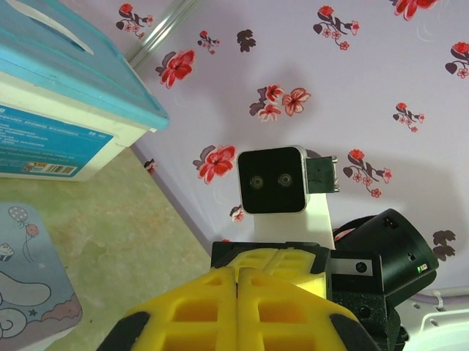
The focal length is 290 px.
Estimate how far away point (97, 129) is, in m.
0.387
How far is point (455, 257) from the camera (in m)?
0.588
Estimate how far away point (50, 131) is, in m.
0.343
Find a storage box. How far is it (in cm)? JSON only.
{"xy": [75, 105], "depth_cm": 32.5}
